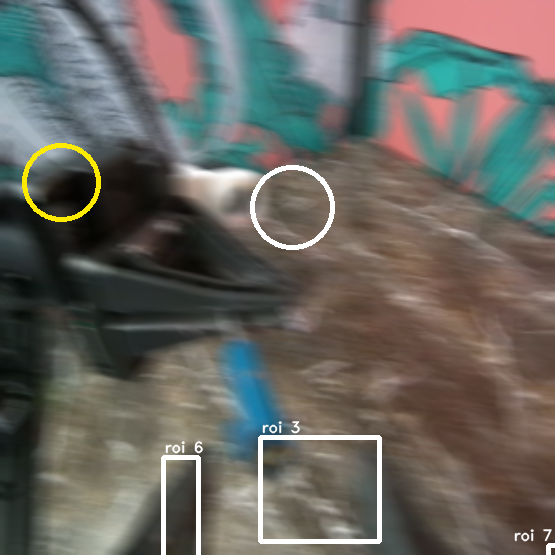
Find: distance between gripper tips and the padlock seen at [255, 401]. 0.7 inches
